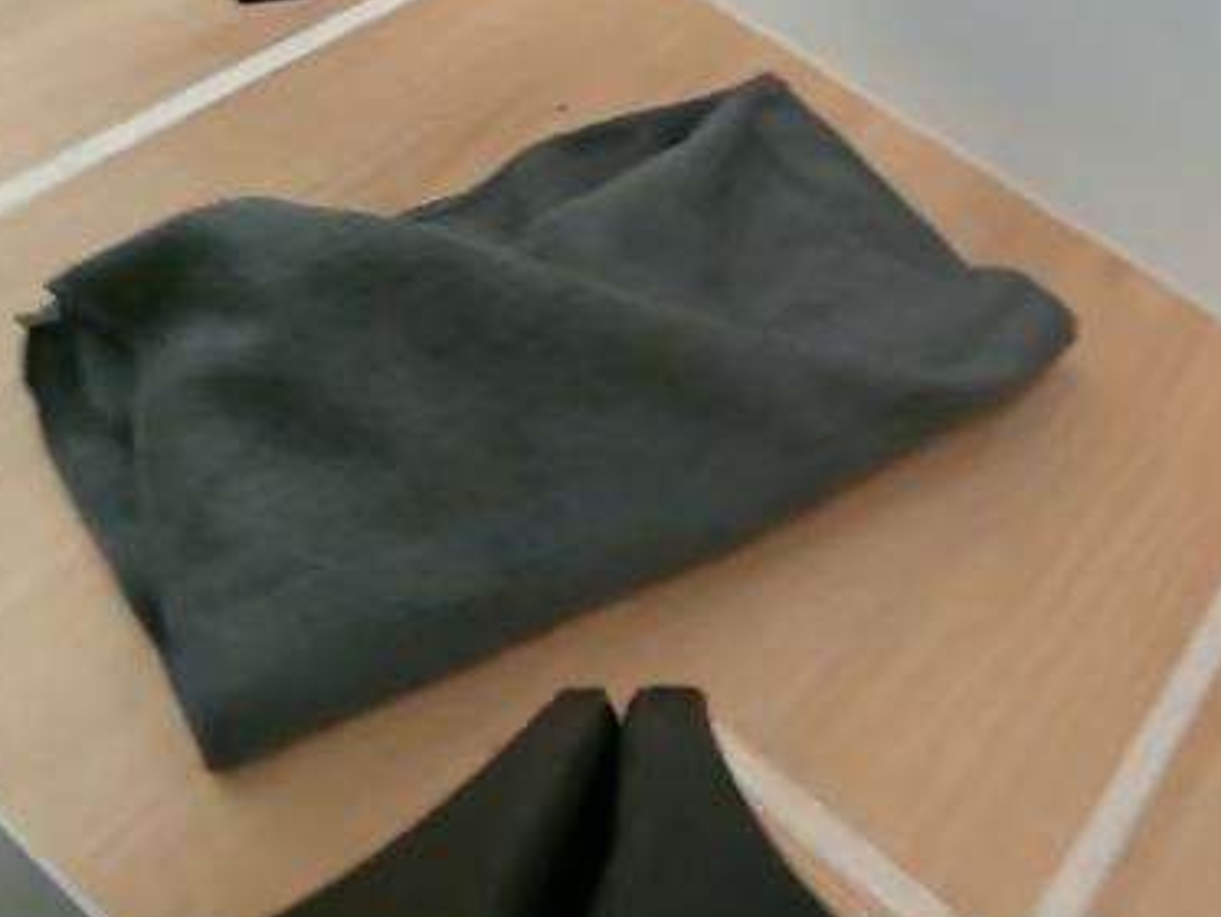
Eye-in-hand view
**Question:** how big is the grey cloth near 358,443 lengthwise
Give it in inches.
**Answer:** Estimated 13.6 inches.

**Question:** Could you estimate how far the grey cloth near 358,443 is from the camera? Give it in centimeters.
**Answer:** I'd say 42.8 centimeters.

